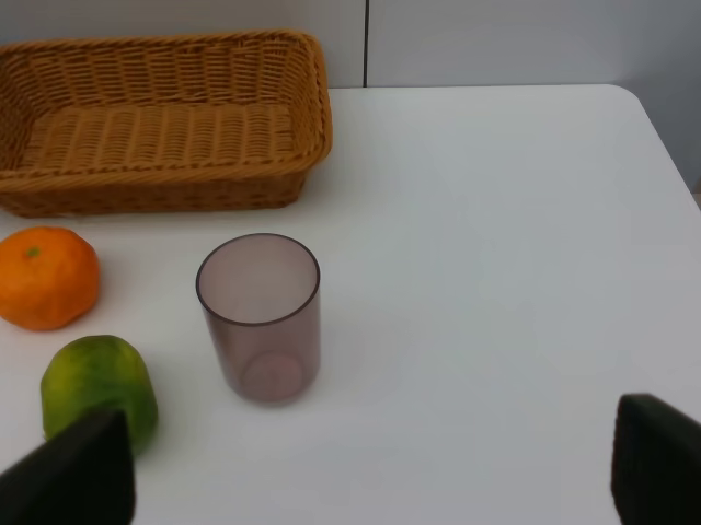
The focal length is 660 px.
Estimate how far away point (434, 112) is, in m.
0.669
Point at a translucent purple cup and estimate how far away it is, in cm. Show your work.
Pixel: (259, 281)
Edge pixels: (257, 234), (257, 400)
Size in pixels = 400 − 234 = 166 px
True size ≈ 10.5 cm
Depth = focal length × true size / size in pixels = 660 × 10.5 / 166 = 41.7 cm
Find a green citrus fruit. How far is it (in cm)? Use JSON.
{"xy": [99, 371], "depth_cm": 37.4}
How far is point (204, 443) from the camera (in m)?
0.407
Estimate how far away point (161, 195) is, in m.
0.519
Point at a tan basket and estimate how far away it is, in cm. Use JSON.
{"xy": [208, 120], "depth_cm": 64.9}
